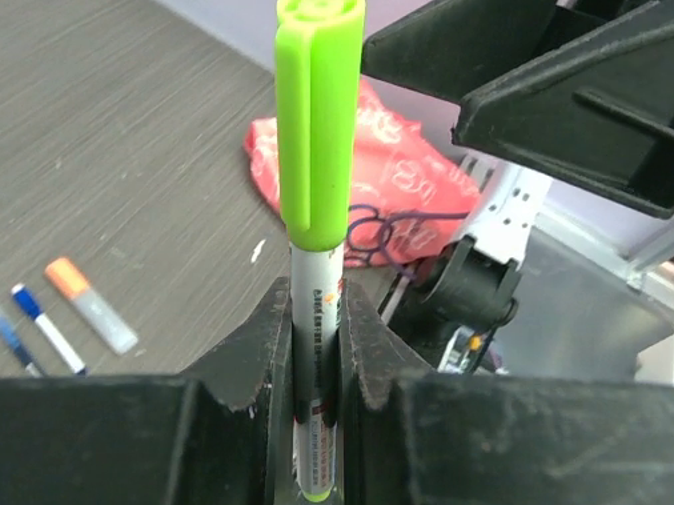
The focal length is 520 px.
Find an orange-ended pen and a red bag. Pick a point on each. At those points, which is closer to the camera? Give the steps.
Orange-ended pen: at (89, 304), depth ≈ 49.7 cm
Red bag: at (406, 176), depth ≈ 64.6 cm
Depths: 49.7 < 64.6
Closer: orange-ended pen
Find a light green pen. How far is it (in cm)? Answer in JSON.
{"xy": [317, 263], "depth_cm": 9.2}
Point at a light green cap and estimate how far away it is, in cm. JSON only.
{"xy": [320, 109], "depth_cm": 7.3}
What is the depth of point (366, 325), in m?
0.105
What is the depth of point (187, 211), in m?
0.605
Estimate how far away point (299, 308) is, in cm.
10.2
